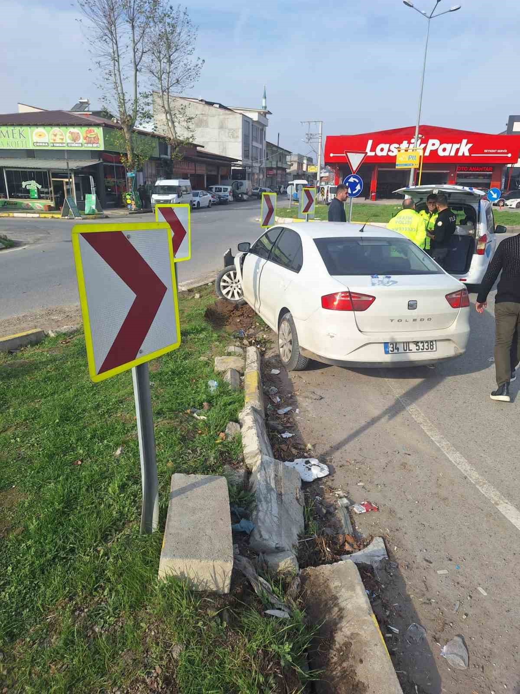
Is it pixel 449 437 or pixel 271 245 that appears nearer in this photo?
pixel 449 437

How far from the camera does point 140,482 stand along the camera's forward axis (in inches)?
132

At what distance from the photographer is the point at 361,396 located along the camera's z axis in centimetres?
536

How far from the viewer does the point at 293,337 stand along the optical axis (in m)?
5.68

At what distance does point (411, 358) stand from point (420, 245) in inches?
168

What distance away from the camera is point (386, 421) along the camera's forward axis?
4789 millimetres

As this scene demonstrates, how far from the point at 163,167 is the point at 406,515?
1866 inches

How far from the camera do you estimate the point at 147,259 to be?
2.39 m

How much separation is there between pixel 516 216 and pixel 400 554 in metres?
32.6

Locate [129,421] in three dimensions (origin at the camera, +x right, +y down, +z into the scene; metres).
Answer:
(-1.07, 0.61, 4.20)

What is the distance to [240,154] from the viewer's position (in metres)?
76.1

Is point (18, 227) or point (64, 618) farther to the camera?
point (18, 227)

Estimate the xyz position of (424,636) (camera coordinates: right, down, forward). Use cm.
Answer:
(81, 143, 252)

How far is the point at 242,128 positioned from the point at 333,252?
76.2 meters

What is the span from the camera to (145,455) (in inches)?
104

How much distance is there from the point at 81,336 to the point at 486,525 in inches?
206

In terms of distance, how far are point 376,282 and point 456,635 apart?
10.9 feet

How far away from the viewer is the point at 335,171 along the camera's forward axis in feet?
173

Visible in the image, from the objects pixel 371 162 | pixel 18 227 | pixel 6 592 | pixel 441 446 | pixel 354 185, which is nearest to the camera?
pixel 6 592

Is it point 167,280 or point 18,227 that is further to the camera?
point 18,227

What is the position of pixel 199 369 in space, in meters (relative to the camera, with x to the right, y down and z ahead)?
(-0.65, 0.24, 5.48)

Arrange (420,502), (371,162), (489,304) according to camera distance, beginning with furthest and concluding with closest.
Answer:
(371,162), (489,304), (420,502)

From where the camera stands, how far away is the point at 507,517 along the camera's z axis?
340 centimetres
